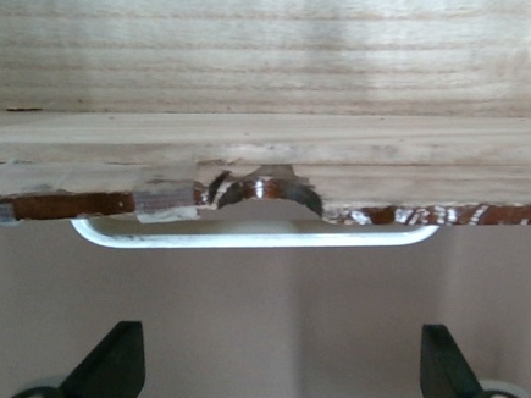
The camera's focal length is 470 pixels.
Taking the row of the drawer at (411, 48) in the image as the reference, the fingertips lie below it.
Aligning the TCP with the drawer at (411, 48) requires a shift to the right.
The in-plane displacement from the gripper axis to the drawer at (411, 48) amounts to 56 mm right and 114 mm up.
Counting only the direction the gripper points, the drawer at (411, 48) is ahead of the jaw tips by 62 mm.
